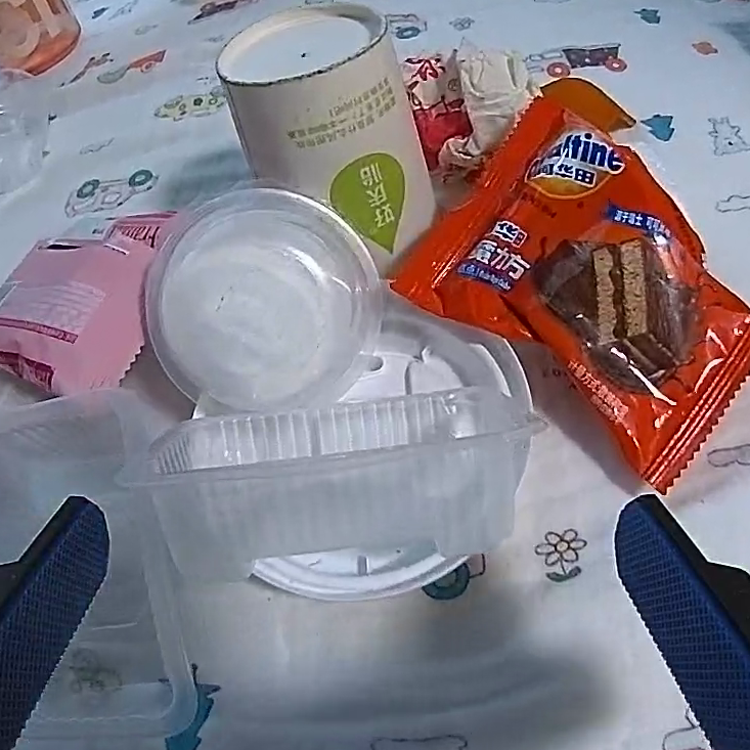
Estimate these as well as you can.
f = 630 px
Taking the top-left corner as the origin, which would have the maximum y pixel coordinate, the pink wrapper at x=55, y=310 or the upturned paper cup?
the pink wrapper
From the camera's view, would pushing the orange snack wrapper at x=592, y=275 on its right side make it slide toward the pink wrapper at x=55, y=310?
yes
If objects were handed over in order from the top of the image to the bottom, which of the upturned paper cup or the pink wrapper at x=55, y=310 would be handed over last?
the pink wrapper
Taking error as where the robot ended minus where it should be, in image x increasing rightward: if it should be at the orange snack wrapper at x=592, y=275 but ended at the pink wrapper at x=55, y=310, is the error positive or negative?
negative
